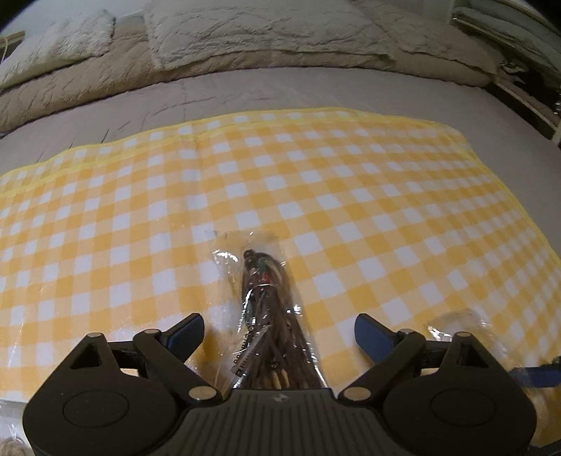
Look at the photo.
Q1. Find the distance between pixel (x=275, y=213) and the camera.
A1. 0.229 m.

Q2. Of pixel (x=154, y=411) and pixel (x=148, y=346), which lies nearer to the camera?
A2. Pixel (x=154, y=411).

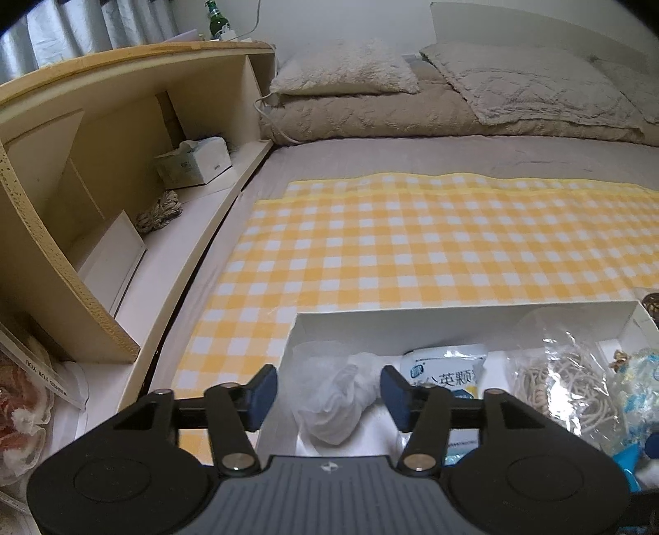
Q3. Find the distance between pixel (x=140, y=215) and the camera.
A3. 0.448 m.

Q4. Of pixel (x=408, y=204) and pixel (x=351, y=84), which lies nearer to the camera?
A4. Pixel (x=408, y=204).

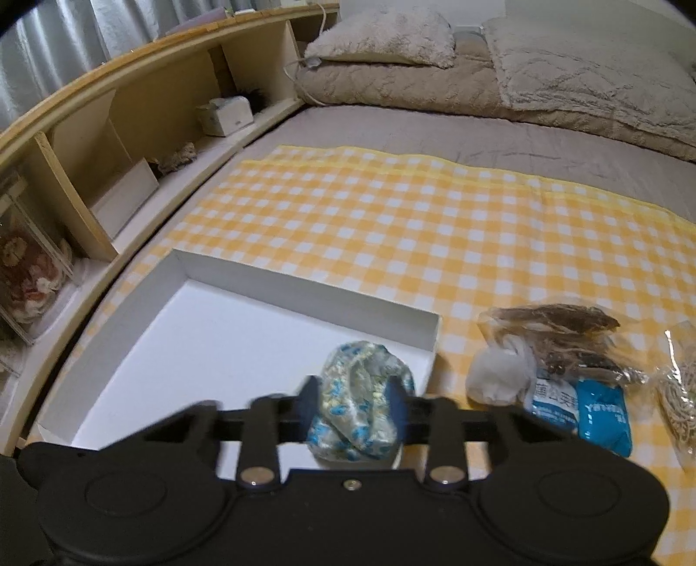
Q5. Find the distance between pixel (x=597, y=395) and the camera.
A5. 0.194 m.

Q6. Of pixel (x=413, y=365) and pixel (x=152, y=342), which lies nearer to the camera?
A6. Pixel (x=413, y=365).

